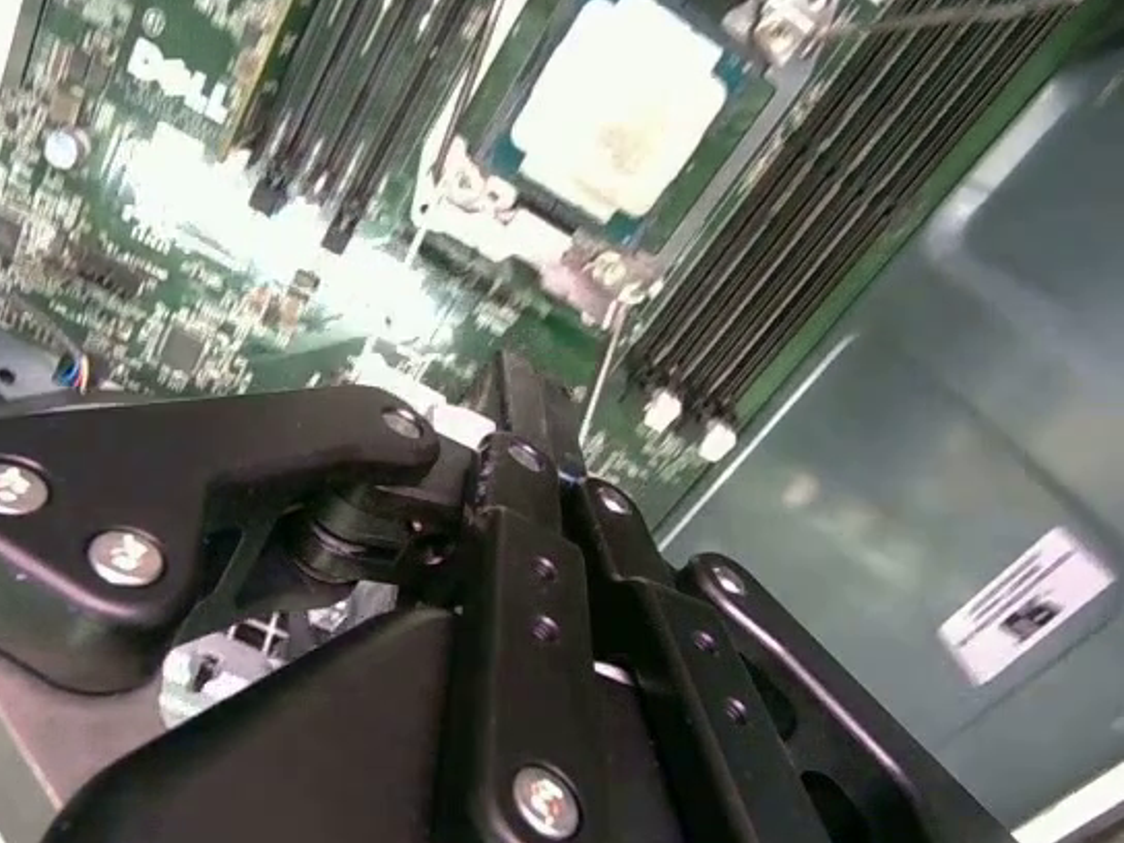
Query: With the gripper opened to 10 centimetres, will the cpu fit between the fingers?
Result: Yes.
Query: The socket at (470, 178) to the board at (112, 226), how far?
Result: 10.3 centimetres.
